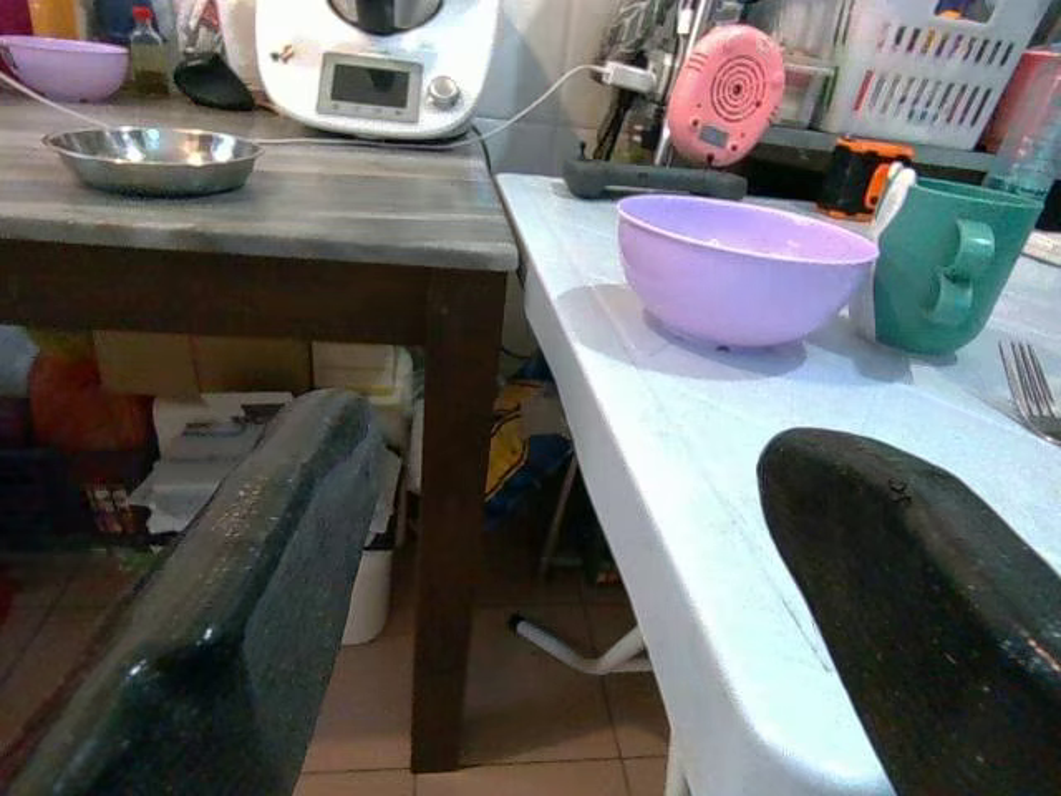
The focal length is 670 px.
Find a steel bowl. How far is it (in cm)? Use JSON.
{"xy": [141, 148], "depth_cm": 59.1}
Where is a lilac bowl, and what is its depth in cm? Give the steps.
Pixel: (741, 274)
Endpoints: (622, 261), (856, 287)
Size in the image = sqrt((856 - 622)^2 + (287 - 261)^2) = 235 px
Actual size ≈ 12.0 cm
Depth = focal length * actual size / size in the image = 670 * 12.0 / 235 = 34.2 cm
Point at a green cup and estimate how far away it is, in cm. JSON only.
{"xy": [952, 239], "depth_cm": 35.1}
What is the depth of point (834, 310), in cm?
34.9
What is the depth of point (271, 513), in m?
0.07
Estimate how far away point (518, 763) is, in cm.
90.3
